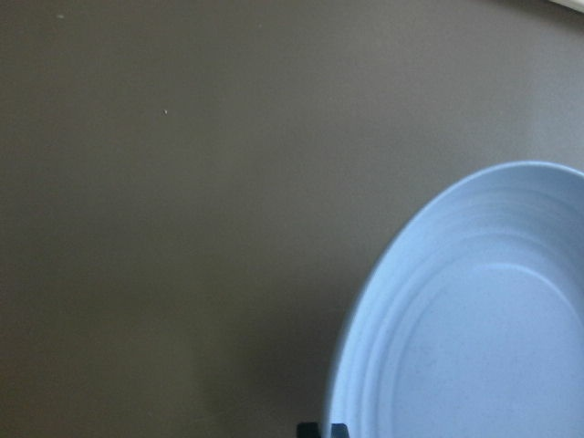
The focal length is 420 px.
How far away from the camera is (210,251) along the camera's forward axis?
0.23 m

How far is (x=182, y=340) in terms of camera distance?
0.22 metres

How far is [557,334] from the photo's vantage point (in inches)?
8.50

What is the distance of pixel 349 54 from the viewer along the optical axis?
0.877 ft

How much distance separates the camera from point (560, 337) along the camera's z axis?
21.6cm

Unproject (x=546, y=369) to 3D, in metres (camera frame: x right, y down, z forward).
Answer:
(0.127, 0.074, 0.212)

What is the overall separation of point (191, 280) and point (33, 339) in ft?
0.26

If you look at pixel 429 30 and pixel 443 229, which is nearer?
pixel 443 229

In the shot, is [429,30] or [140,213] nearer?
[140,213]

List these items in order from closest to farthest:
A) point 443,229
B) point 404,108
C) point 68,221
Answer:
1. point 443,229
2. point 68,221
3. point 404,108

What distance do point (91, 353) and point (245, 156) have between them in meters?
0.13

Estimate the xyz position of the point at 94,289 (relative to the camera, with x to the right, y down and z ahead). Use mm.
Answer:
(-100, 35, 215)

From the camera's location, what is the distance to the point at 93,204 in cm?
22.0

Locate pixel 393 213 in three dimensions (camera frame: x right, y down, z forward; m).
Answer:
(0.063, -0.005, 0.263)

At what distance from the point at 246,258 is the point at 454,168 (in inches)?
5.85

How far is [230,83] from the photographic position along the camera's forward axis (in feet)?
0.81

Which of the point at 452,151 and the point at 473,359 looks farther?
the point at 452,151

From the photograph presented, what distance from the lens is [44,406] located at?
204mm

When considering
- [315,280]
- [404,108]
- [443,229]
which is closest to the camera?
[443,229]

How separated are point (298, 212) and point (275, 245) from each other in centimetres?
2.4

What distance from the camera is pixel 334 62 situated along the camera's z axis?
0.26 m

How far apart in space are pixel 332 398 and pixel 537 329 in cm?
11.7

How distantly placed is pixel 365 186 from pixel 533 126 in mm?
138
